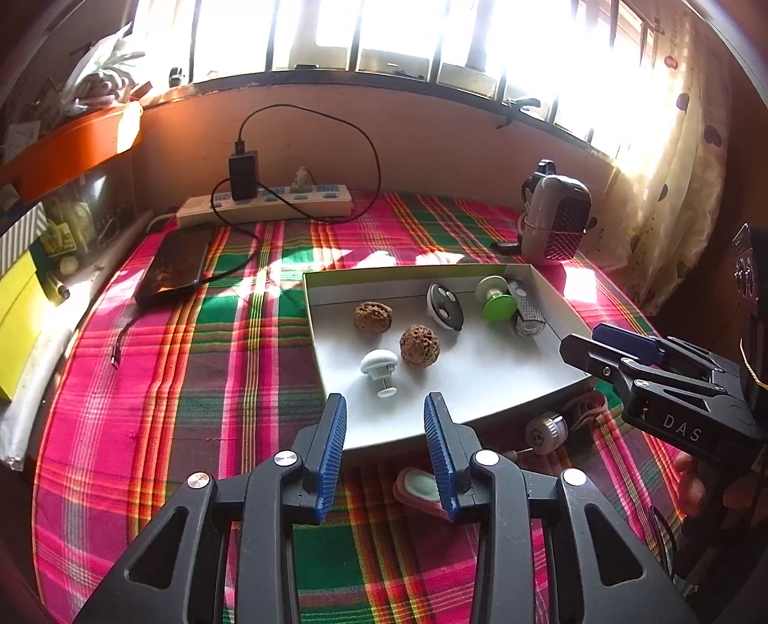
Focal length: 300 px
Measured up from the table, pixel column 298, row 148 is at 8 cm.
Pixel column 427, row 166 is 6 cm above the table.
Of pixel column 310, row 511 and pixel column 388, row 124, pixel column 310, row 511 is lower.
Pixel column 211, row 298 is 0 cm above the table.
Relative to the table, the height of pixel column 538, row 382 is 0 cm.
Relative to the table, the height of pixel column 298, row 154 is 6 cm.
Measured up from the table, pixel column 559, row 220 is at 8 cm.
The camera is 17 cm above the table.
